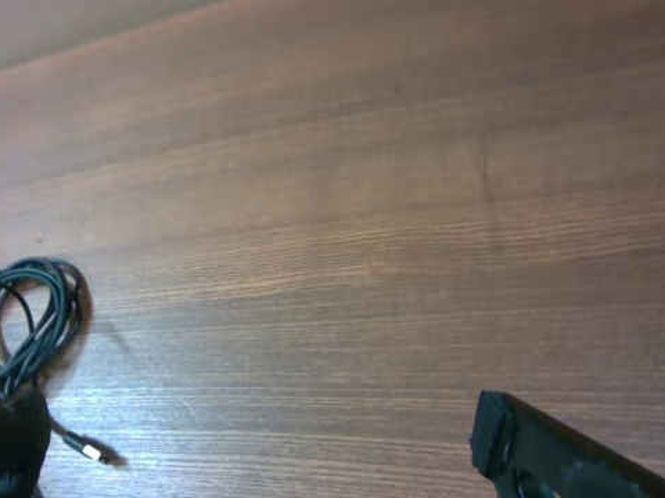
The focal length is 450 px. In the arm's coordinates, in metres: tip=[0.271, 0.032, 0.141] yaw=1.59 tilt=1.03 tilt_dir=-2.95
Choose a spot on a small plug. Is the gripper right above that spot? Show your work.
Small plug: pixel (74, 440)
Going straight down, the gripper lands at: (357, 485)
Offset right in the image ≈ -0.168 m
Offset up in the image ≈ 0.027 m
Image right, in the arm's axes = (cos(yaw), sin(yaw)) = (cos(1.59), sin(1.59)) = (-0.019, 1.000)
Image up, in the arm's axes = (-sin(yaw), cos(yaw)) = (-1.000, -0.019)
Move = offset right · image right + offset up · image up = -0.168 · (-0.019, 1.000) + 0.027 · (-1.000, -0.019) = (-0.024, -0.169) m
Target = tip + move = (0.271, 0.032) + (-0.024, -0.169) = (0.247, -0.137) m
Length of the move = √((-0.024)² + (-0.169)²) = 0.171 m
Lined up (within 0.02 m)? 0.171 ≥ 0.02, so no
